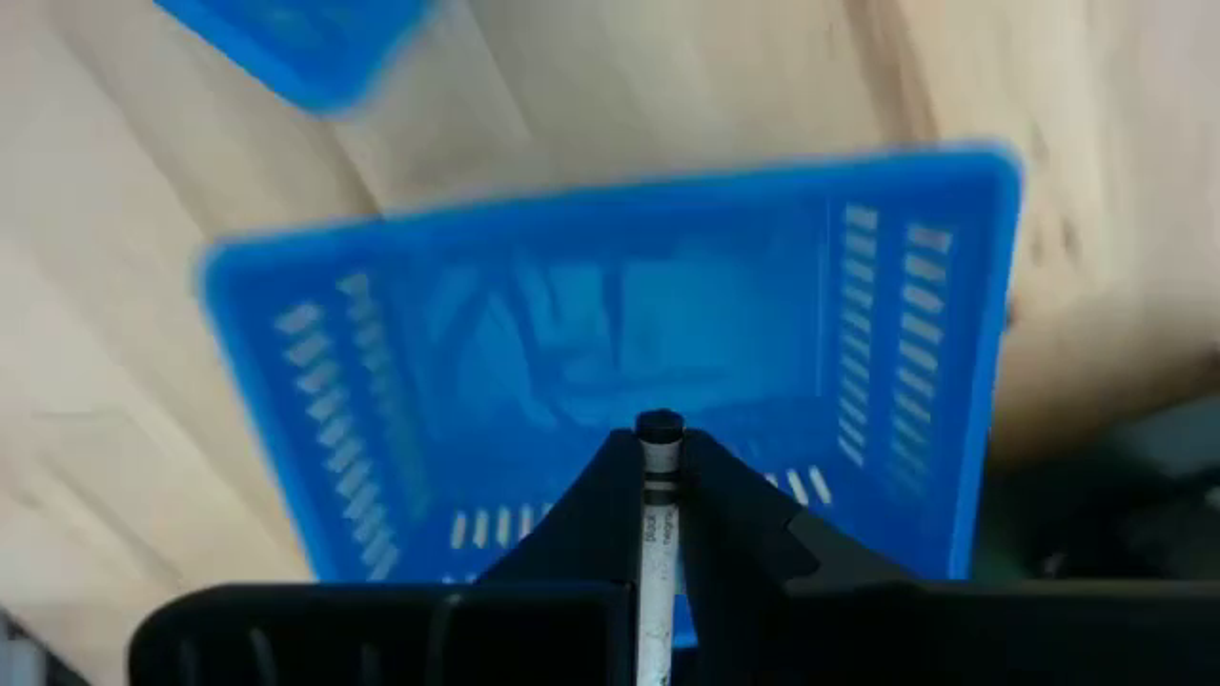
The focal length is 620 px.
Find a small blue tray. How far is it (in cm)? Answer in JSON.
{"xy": [477, 343], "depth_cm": 17.7}
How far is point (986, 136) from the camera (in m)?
0.16
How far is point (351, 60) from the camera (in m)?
0.10
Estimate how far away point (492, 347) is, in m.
0.18
